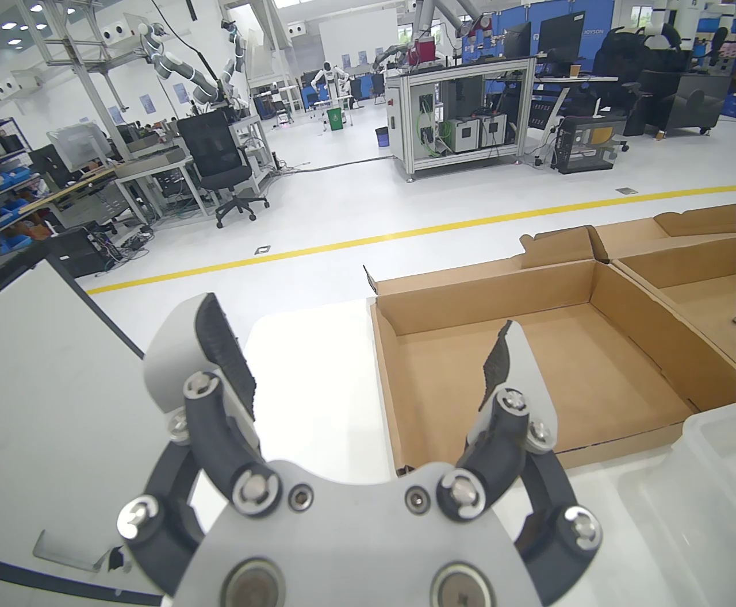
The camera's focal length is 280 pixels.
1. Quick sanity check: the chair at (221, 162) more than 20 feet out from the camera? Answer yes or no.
no
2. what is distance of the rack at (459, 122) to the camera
about 8.5 feet
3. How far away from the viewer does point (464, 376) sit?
about 1.1 feet
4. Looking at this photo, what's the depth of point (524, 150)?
about 9.4 feet
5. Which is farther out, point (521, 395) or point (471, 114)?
point (471, 114)
